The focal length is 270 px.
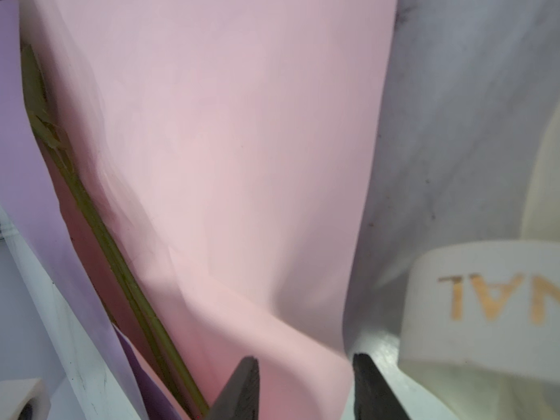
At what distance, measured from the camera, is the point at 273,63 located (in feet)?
0.295

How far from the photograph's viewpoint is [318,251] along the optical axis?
109 mm

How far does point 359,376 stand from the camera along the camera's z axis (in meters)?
0.082

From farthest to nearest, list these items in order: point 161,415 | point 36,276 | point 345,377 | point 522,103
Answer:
point 36,276
point 161,415
point 345,377
point 522,103

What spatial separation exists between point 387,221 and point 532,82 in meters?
0.049

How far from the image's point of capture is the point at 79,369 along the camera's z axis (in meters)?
0.545

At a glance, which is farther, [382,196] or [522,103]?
[382,196]

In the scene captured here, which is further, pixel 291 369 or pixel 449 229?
pixel 291 369

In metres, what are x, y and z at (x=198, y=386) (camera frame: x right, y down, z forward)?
(-0.062, 0.127, 0.213)

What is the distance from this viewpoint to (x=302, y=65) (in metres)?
0.085

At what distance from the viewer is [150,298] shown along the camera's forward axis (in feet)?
0.752

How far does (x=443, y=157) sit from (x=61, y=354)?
85.5cm

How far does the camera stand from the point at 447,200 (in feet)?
0.247

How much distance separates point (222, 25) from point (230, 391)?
109 mm

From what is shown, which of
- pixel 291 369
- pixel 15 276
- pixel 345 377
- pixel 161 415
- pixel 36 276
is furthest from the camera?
pixel 15 276

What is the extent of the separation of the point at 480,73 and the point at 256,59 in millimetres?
66

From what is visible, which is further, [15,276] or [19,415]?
[15,276]

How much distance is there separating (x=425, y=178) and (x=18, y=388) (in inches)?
8.89

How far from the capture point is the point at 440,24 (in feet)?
0.217

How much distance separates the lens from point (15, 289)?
2.406 feet

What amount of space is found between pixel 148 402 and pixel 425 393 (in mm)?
197

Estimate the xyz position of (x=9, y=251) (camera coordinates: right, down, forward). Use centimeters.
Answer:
(-69.5, 10.1, 76.2)

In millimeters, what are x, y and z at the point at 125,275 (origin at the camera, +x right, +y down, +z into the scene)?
(-129, 52, 242)
